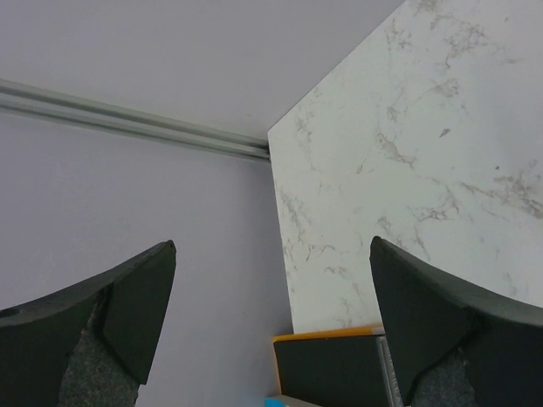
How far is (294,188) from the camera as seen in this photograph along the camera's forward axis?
525 mm

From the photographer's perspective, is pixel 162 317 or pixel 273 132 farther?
pixel 273 132

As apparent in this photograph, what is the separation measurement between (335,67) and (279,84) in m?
0.082

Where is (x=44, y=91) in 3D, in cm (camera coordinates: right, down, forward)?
(-29.5, -14.6, 44.4)

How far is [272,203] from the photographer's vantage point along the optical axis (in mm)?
630

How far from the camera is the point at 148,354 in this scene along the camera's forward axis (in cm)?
11.8

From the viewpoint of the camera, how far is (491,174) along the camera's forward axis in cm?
29.0

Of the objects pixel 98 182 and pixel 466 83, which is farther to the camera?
pixel 98 182

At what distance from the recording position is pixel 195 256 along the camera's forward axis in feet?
1.681

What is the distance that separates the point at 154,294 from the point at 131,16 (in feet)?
1.136

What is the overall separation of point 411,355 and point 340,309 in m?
0.332

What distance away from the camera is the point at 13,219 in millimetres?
402

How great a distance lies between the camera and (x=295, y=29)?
1.327 feet

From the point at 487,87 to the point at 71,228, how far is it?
484mm

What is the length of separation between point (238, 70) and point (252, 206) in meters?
0.234

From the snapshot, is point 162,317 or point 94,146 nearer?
point 162,317

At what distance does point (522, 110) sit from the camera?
274 mm

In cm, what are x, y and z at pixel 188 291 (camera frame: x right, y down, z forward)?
(-11.9, 12.5, 48.8)

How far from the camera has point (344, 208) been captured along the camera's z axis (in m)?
0.433

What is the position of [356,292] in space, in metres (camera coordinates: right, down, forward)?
(0.100, 0.105, 0.402)

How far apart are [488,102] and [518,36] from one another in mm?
56

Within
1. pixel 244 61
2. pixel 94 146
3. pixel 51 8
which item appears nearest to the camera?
pixel 51 8

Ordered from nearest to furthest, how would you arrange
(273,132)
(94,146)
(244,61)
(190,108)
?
(244,61) → (94,146) → (190,108) → (273,132)
